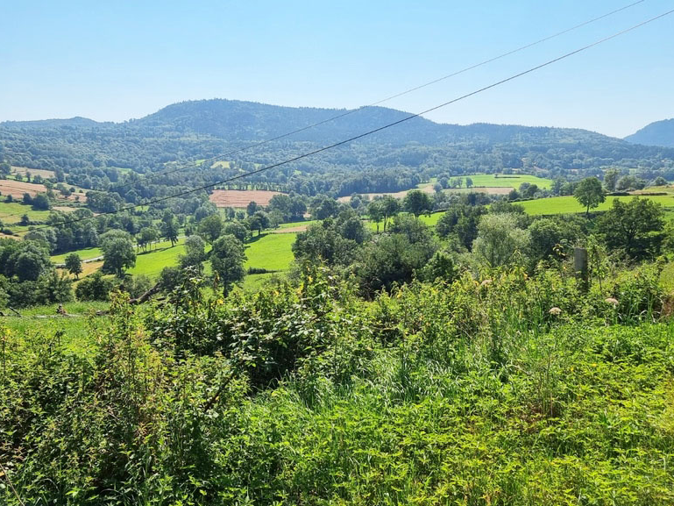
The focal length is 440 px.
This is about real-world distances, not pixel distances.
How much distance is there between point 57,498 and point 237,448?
1.56 m

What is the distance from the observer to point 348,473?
379 cm

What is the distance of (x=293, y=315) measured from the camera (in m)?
6.41

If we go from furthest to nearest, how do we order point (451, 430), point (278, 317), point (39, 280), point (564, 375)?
point (39, 280), point (278, 317), point (564, 375), point (451, 430)

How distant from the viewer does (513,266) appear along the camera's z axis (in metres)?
8.98

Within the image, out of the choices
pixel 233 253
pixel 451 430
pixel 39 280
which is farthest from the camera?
pixel 233 253

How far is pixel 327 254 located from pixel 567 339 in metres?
62.5

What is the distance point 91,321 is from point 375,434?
3.68m

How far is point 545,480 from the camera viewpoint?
3376mm

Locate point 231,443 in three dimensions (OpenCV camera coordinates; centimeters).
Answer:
(-96, 174, 396)

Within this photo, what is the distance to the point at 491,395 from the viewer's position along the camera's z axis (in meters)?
4.95

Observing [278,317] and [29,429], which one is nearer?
[29,429]

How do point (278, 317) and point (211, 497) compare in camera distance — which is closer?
point (211, 497)

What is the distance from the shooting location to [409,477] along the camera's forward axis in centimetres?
353

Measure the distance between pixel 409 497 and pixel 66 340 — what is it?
235 inches

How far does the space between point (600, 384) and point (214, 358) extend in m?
4.52

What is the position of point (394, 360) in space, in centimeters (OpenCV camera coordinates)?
(78, 147, 599)

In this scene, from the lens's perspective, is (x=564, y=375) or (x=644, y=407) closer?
(x=644, y=407)

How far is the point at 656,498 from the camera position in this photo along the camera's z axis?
3164mm

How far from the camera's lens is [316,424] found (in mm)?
4451

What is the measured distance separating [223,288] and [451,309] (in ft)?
14.5

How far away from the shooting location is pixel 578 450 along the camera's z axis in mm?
4061

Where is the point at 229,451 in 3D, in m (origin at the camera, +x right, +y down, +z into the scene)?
(-0.97, 1.77, 3.88)
